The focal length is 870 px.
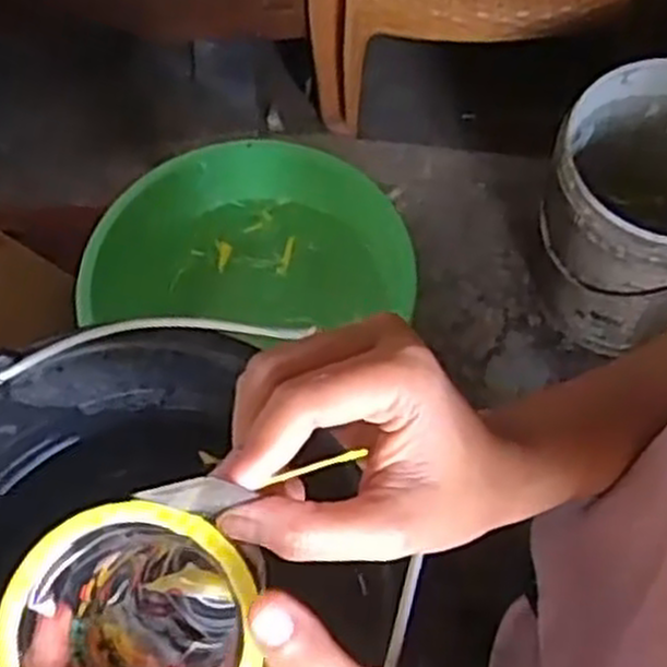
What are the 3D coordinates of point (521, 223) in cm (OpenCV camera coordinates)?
(33.0, -19.3, 151.4)

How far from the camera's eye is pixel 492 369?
1.422 m

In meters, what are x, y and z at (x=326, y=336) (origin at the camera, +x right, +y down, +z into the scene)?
(-0.002, 0.001, 0.261)

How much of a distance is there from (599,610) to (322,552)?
0.465 feet

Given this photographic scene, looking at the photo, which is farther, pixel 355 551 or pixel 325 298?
pixel 325 298

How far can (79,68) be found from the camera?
1554 mm

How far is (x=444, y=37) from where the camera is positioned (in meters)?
1.350

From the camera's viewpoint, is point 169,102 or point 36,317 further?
point 169,102

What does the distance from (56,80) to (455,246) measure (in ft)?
2.418

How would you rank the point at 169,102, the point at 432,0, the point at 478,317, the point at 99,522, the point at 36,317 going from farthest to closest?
the point at 169,102, the point at 478,317, the point at 432,0, the point at 36,317, the point at 99,522

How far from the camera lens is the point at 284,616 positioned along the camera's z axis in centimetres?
22.3

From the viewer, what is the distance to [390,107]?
1.595 meters

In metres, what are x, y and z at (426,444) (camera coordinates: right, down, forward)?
(0.028, 0.034, 0.259)

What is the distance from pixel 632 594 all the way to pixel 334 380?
0.153 metres

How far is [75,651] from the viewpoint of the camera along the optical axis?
0.266 meters

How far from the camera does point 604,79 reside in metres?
1.223

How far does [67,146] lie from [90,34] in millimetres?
218

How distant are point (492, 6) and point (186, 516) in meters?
1.249

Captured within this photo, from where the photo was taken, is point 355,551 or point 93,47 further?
point 93,47

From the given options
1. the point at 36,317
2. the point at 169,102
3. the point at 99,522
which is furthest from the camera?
the point at 169,102

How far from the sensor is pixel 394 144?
162.8 centimetres

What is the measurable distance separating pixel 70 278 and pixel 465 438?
451 millimetres

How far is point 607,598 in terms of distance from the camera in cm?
32.5
